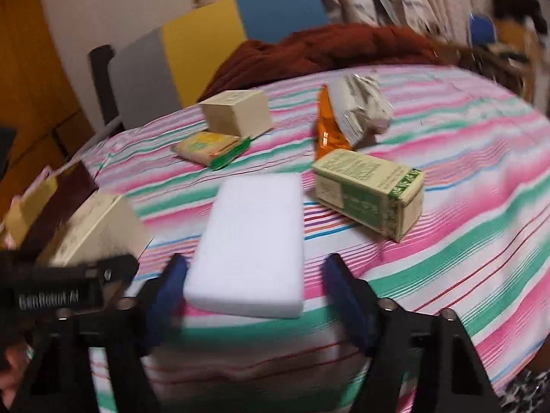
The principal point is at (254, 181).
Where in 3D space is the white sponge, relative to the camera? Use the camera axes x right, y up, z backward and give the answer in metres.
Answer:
0.001, -0.025, -0.121
